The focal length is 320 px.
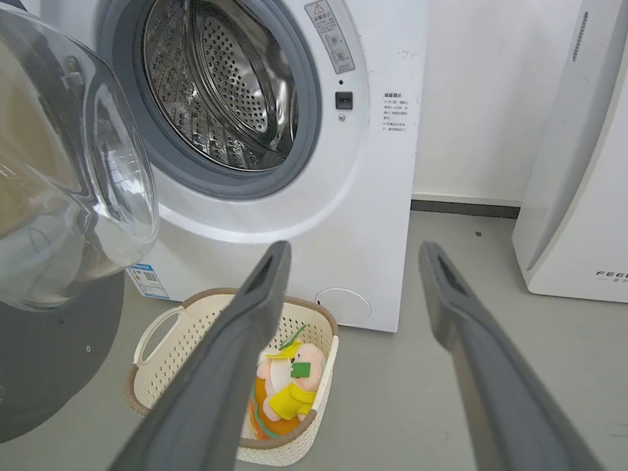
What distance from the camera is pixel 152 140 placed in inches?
21.93

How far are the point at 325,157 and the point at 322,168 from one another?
0.02m

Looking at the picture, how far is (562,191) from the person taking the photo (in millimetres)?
573

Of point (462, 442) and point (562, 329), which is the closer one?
point (462, 442)

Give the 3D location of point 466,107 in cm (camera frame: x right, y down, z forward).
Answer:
(39.8, -33.8, 80.6)

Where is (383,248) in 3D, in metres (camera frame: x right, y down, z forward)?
(0.113, 0.020, 0.518)

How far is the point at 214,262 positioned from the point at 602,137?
2.351 feet

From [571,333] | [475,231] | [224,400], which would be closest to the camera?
[224,400]

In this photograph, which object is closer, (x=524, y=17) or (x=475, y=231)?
(x=524, y=17)

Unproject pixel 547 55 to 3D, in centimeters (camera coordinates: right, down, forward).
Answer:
(54.1, -42.0, 68.2)

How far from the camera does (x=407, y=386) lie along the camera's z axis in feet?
1.93

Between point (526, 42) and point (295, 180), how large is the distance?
65.2 centimetres

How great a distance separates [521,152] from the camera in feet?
2.71

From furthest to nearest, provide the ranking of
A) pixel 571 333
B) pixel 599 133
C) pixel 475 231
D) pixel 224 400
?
pixel 475 231
pixel 571 333
pixel 599 133
pixel 224 400

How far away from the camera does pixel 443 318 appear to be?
0.285 ft

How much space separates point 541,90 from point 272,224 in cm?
73.1

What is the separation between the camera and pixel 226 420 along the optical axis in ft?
0.21

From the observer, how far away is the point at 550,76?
0.70 metres

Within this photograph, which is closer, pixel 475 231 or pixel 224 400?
pixel 224 400

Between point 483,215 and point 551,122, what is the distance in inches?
16.06

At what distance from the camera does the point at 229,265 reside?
0.65 m

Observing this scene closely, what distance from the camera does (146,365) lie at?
1.724ft

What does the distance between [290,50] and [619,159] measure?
539mm
